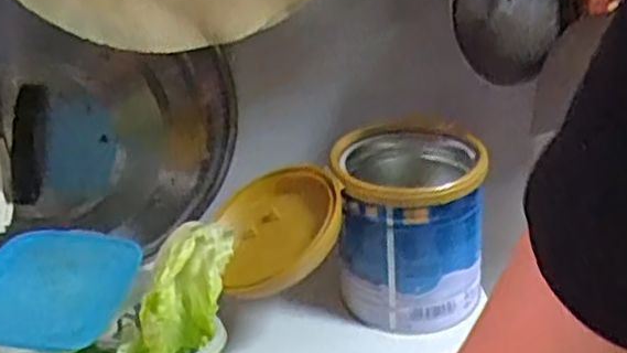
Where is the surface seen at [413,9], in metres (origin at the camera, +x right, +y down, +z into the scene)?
(0.094, -0.156, 0.733)

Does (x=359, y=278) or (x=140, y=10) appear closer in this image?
(x=140, y=10)

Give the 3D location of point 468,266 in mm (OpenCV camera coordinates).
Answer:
(132, 76, 671)

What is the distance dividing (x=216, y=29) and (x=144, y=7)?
0.171 feet

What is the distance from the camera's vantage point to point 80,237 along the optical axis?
64.9 cm

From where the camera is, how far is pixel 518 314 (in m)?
0.302

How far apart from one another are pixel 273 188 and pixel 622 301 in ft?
1.437

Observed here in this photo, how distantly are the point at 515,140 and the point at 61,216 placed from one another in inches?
16.47

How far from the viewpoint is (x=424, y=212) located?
618 mm

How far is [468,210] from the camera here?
641mm

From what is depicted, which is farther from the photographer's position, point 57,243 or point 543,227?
point 57,243

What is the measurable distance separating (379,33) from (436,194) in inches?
7.43

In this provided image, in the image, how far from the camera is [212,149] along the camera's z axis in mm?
715

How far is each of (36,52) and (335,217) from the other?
270 millimetres

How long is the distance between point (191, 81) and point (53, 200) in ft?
0.512

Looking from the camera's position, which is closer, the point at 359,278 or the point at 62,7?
the point at 62,7

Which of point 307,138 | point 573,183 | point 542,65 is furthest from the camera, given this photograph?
point 307,138

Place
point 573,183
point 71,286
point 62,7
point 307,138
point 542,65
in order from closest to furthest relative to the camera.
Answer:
1. point 573,183
2. point 62,7
3. point 71,286
4. point 542,65
5. point 307,138

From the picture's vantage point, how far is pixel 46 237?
63.6cm

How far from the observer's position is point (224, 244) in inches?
23.39

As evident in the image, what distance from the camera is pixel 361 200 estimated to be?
632 mm

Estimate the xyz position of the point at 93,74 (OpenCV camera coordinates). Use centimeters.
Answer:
(-17.8, -8.2, 63.6)

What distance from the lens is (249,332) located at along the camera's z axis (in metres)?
0.680
